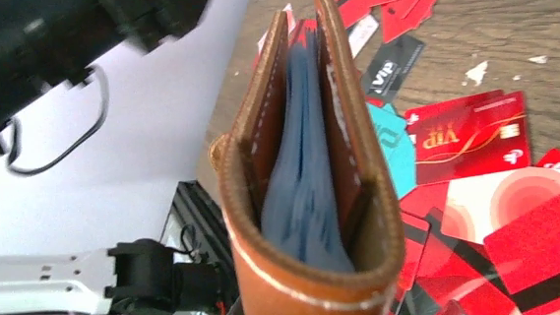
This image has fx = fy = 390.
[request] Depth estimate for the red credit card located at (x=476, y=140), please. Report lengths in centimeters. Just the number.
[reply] 27.1
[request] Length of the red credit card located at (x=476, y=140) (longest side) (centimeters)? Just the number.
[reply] 8.2
